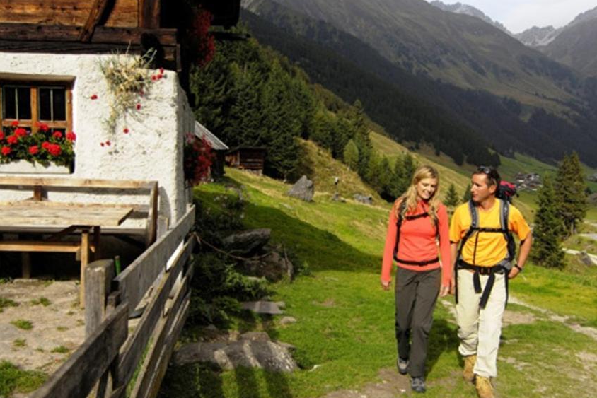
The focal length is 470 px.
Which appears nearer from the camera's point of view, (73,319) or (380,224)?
(73,319)

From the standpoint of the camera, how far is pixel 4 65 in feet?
24.9

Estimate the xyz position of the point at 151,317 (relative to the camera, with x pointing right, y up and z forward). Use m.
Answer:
(-1.28, -1.04, 4.03)

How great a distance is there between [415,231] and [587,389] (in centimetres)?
319

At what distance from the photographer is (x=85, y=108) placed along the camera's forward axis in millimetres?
7775

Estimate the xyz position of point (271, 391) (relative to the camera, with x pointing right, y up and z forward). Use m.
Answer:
(-0.34, -2.36, 5.71)

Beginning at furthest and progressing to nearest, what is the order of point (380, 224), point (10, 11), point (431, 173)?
point (380, 224) → point (10, 11) → point (431, 173)

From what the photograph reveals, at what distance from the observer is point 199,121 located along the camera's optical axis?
179 feet

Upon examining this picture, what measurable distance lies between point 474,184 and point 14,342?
5747mm

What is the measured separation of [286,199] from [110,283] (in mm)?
29578

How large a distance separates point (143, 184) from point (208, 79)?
165ft

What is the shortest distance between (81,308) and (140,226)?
187 centimetres

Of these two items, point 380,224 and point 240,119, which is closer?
point 380,224

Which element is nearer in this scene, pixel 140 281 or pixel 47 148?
pixel 140 281

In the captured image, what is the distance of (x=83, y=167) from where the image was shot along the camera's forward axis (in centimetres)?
786

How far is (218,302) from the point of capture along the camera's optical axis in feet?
28.3

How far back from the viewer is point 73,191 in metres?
7.93

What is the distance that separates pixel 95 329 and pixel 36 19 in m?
7.18

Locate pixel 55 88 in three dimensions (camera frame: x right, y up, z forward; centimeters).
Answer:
(-424, 194, 812)

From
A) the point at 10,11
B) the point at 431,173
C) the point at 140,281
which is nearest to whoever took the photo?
the point at 140,281

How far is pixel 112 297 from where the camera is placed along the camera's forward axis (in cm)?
286

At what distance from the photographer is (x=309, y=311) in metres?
9.88

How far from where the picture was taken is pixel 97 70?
7.75 m
